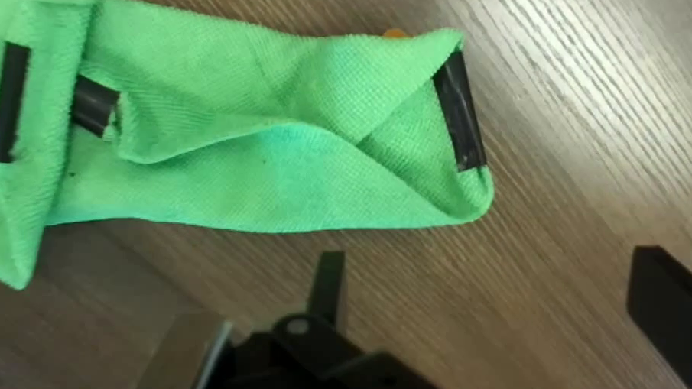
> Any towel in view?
Yes
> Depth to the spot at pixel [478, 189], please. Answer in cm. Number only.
27.3
